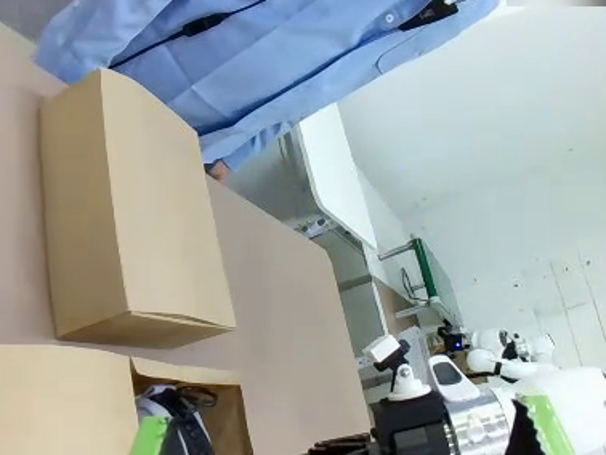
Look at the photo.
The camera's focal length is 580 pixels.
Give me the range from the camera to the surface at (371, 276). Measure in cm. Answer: 215.7 centimeters
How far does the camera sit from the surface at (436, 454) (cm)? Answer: 47.3 centimeters
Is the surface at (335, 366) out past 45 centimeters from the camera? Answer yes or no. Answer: yes
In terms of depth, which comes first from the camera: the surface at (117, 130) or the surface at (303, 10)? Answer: the surface at (117, 130)
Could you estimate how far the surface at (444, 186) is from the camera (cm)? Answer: 357.8 centimeters
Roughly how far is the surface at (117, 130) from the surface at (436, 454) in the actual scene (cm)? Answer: 40.5 centimeters
